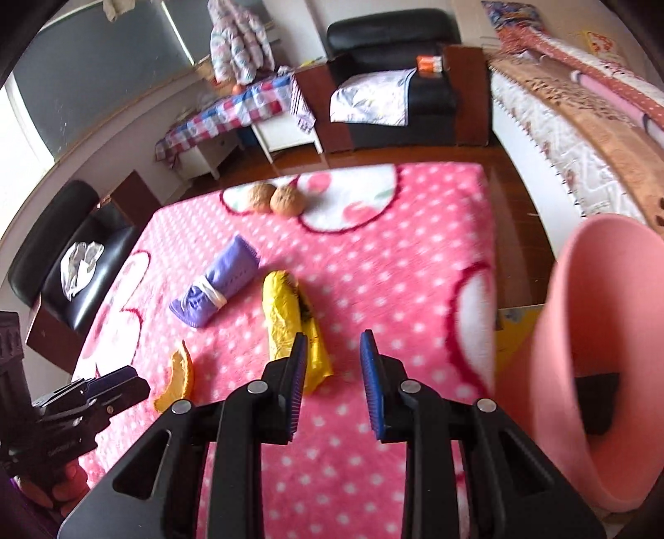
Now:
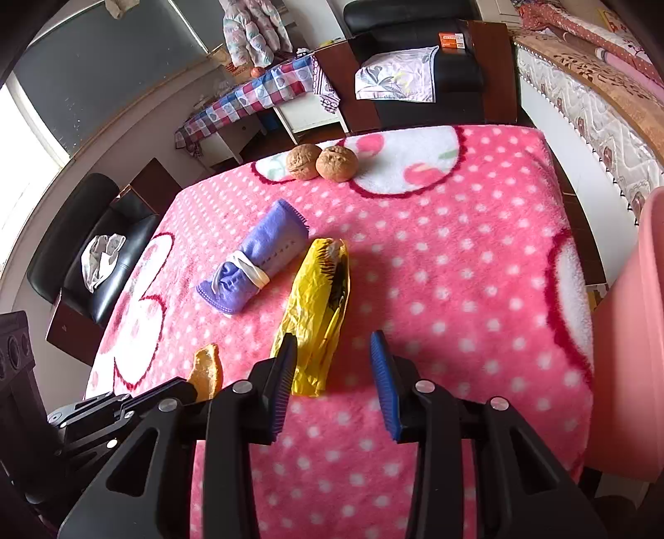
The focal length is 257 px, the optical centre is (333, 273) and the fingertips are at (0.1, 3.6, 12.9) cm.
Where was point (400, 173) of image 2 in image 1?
[340, 211]
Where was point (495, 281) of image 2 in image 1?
[403, 308]
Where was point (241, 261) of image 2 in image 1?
[204, 285]
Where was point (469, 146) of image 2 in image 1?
[404, 185]
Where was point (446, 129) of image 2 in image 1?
[387, 169]
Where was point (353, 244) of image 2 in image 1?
[295, 273]
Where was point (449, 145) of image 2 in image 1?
[387, 185]
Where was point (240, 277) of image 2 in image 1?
[203, 298]
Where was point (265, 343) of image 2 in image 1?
[222, 352]
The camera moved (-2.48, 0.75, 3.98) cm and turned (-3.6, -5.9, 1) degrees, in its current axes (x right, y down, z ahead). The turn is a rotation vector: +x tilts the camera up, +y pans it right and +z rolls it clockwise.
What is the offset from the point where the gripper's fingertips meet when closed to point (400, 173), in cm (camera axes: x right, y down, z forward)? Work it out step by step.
Match in image 1: (340, 211)
Lens distortion: too large to triangulate
Depth by eye ≈ 19.4 cm
Right of the camera ≈ 5.5 cm
Down from the camera ≈ -8.2 cm
From the fingertips = (right, down, depth) - fingertips = (5.5, -8.2, 19.4) - (0.1, 3.6, 12.9) = (5.4, -11.8, 6.5) cm
Between the fingers? no
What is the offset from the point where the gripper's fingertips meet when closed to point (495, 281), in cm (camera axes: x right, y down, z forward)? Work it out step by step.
Match in image 1: (403, 308)
Lens distortion: too large to triangulate
Depth by eye ≈ 11.9 cm
Right of the camera ≈ 8.8 cm
Down from the camera ≈ 0.5 cm
From the fingertips = (right, down, depth) - fingertips = (8.8, 0.5, 11.9) - (0.1, 3.6, 12.9) = (8.7, -3.1, -1.0) cm
Between the fingers? no
